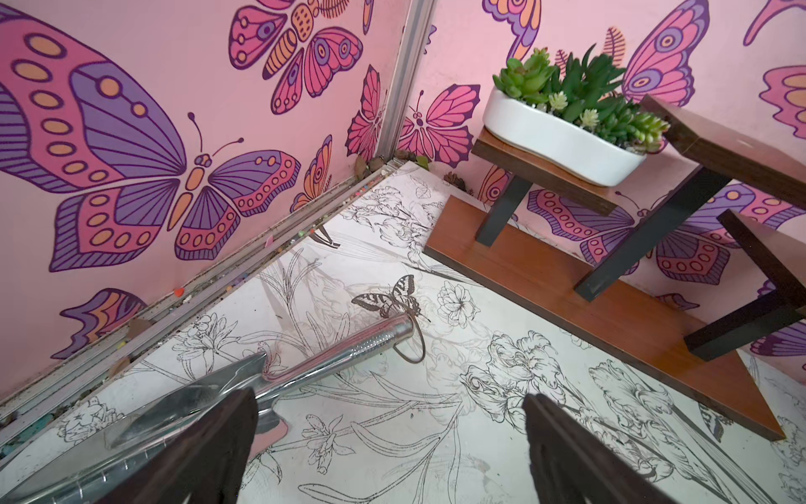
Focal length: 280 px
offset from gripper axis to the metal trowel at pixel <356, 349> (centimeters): left 3.0, then down 9.7
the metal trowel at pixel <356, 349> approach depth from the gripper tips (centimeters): 12.0
